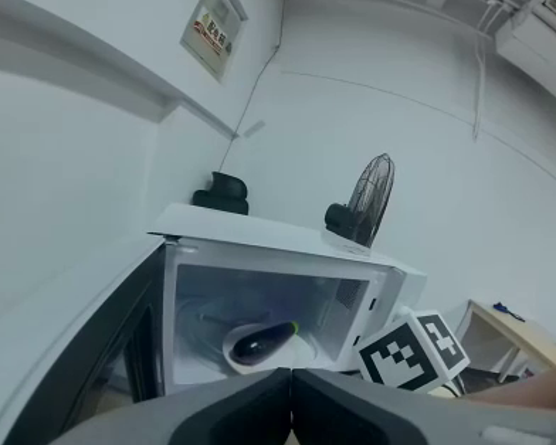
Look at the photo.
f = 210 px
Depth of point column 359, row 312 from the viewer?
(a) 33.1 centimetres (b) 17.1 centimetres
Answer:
a
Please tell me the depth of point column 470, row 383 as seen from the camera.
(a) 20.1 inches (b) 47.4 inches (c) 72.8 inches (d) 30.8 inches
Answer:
b
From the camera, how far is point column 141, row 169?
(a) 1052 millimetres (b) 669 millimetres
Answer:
a
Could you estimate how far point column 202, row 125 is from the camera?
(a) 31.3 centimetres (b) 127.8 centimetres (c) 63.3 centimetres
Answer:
b
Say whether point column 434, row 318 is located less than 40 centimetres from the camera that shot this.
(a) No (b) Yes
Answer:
b
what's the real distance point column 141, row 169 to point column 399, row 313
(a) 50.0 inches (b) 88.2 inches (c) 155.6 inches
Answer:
a
